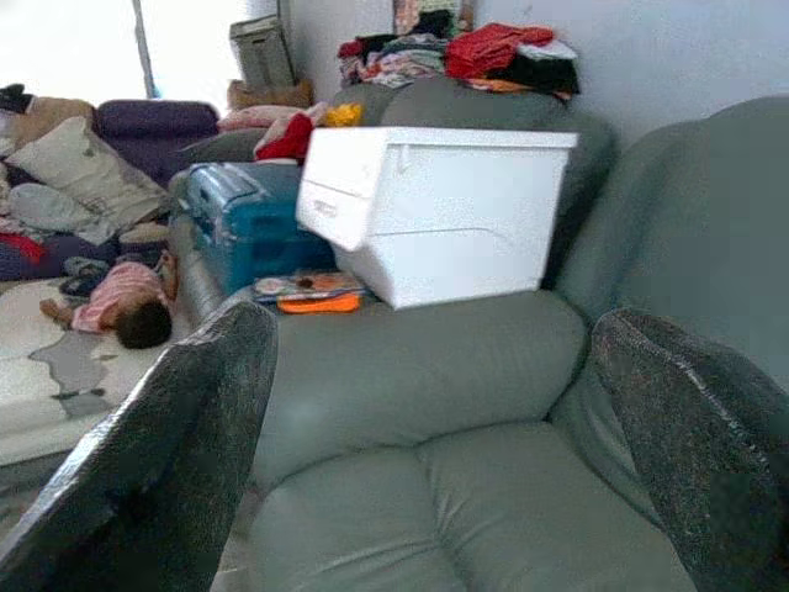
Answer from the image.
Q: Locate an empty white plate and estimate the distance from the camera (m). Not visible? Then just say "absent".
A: absent
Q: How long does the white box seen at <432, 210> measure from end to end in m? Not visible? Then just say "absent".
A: 0.485m
